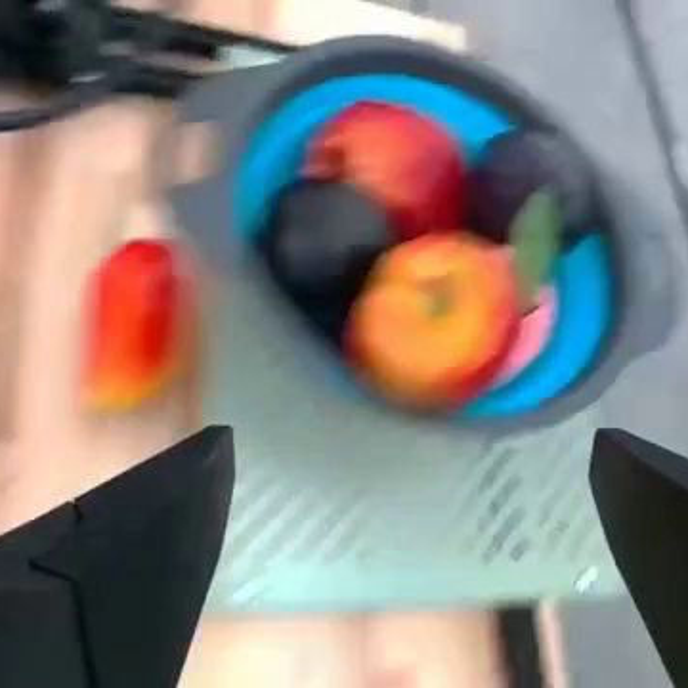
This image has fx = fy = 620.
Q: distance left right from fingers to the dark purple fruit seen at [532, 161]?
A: Right by 0.07 m.
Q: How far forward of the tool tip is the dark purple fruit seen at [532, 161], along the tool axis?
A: Approximately 0.20 m.
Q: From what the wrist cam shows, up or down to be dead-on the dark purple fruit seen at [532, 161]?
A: Up.
